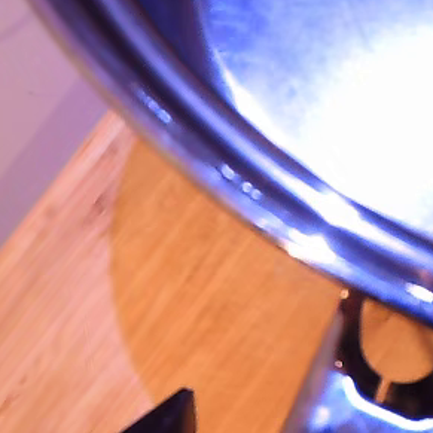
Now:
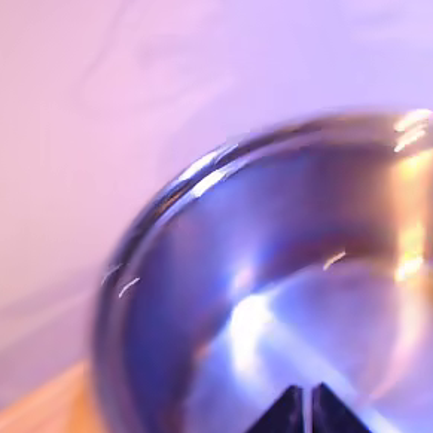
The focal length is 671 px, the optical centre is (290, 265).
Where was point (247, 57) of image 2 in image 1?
out of view
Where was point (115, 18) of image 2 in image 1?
out of view
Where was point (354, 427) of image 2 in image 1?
on the gripper
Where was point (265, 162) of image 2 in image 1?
out of view
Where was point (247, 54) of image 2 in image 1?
out of view
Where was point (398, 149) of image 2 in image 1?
out of view
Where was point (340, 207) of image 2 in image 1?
out of view
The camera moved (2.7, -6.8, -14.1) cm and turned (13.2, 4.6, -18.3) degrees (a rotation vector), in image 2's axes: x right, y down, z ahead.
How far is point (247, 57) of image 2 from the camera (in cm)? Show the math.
Match in image 1: out of view, so can't triangulate
Estimated depth ~ 50.4 cm
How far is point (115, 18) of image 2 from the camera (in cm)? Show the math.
Match in image 1: out of view, so can't triangulate
Estimated depth ~ 42.5 cm
